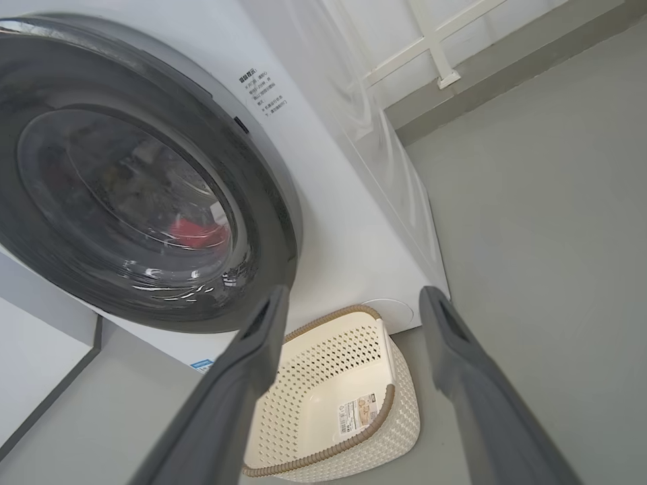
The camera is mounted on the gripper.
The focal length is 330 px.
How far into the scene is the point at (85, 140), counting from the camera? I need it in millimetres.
about 441 mm
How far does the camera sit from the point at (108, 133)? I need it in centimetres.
about 44.0 cm
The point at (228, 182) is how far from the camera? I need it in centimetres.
about 37.0 cm
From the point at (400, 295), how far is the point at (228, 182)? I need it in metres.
about 0.321 m
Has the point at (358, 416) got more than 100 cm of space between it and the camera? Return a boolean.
false
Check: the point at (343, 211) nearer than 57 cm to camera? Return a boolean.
true
